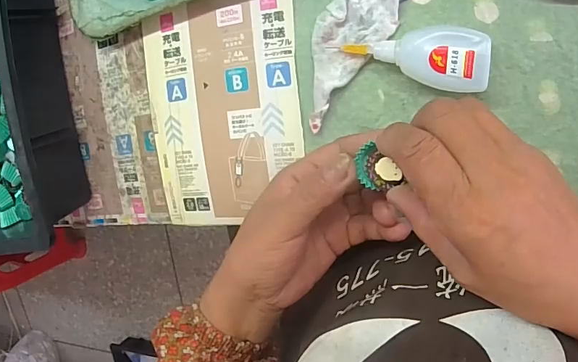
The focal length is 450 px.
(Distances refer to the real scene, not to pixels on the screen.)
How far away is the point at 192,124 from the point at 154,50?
79 mm

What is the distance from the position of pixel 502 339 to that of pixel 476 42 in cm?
18.5

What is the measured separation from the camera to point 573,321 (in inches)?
7.42

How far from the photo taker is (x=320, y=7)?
320 mm

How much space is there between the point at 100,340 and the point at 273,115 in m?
1.705

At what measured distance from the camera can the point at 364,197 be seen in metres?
0.322

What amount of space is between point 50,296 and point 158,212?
1657 mm

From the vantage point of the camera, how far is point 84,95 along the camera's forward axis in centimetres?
42.0

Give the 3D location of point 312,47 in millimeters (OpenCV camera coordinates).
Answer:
(16, -101, 327)

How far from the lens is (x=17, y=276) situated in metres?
1.185

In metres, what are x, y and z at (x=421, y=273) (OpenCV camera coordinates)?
(0.086, 0.058, 0.275)

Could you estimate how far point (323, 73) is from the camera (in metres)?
0.325

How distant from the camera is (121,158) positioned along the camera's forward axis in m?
0.422

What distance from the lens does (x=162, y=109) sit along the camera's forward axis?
0.390m

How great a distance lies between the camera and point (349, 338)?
0.858 ft

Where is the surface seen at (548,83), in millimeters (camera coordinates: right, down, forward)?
(183, -79, 279)

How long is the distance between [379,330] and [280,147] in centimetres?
16.7

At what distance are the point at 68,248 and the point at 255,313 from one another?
1349 millimetres
